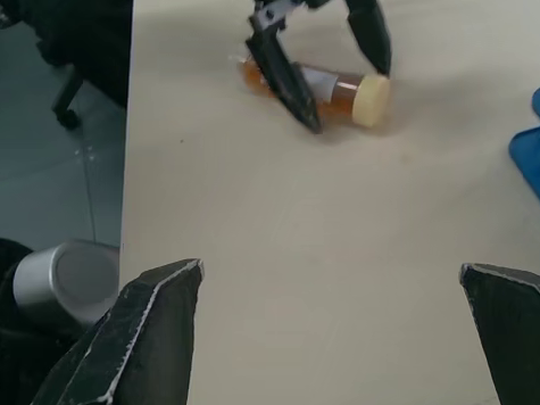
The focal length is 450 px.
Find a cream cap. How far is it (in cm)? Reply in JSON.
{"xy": [374, 89], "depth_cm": 28.9}
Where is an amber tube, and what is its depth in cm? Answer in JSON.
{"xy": [351, 97], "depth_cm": 29.3}
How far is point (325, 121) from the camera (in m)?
0.310
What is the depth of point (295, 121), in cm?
31.1
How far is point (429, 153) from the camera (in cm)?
29.0
